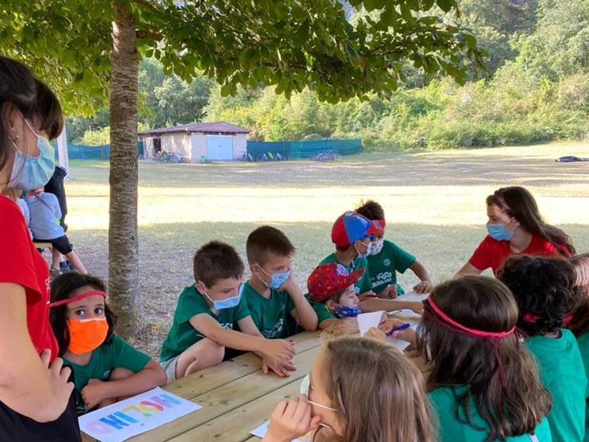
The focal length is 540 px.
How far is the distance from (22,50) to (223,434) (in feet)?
13.2

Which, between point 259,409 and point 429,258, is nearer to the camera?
point 259,409

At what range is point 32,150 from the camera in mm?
1249

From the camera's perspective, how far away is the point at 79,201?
622 inches

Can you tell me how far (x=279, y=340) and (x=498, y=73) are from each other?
42132 millimetres

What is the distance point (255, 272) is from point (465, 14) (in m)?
42.9

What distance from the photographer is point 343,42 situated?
3.14 metres

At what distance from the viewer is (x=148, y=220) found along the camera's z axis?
12476 mm

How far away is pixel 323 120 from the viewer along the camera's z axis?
4393 cm

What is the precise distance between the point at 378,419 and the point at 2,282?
0.85 meters

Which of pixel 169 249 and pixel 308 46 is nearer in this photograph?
pixel 308 46

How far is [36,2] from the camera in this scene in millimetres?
3318

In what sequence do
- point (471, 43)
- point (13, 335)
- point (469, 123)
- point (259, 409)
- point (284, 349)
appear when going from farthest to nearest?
1. point (469, 123)
2. point (471, 43)
3. point (284, 349)
4. point (259, 409)
5. point (13, 335)

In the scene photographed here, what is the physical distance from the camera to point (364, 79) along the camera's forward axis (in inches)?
141

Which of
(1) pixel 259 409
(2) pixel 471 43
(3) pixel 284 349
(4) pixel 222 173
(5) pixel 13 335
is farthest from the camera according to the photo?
(4) pixel 222 173

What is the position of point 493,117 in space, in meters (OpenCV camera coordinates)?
(13.97, -7.27, 38.06)

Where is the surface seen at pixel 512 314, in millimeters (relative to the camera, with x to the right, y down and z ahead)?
(659, 284, 1638)

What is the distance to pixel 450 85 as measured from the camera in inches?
1702

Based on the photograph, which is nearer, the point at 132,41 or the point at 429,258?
the point at 132,41

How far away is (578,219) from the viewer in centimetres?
1255

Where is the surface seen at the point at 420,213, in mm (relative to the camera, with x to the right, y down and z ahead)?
(3286, -200, 14088)

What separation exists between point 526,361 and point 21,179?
147 cm

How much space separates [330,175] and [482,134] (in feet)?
50.3
